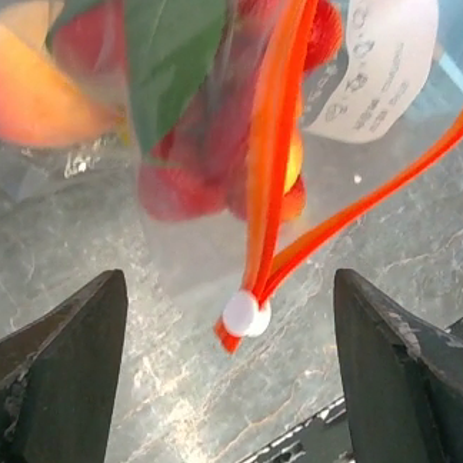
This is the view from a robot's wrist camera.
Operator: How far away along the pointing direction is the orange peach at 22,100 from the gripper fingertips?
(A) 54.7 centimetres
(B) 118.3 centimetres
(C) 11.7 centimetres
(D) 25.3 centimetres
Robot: (C) 11.7 centimetres
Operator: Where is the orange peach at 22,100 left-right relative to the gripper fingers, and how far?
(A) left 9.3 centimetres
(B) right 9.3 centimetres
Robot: (A) left 9.3 centimetres
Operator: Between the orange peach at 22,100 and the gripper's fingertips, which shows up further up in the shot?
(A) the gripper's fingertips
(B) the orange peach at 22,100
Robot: (B) the orange peach at 22,100
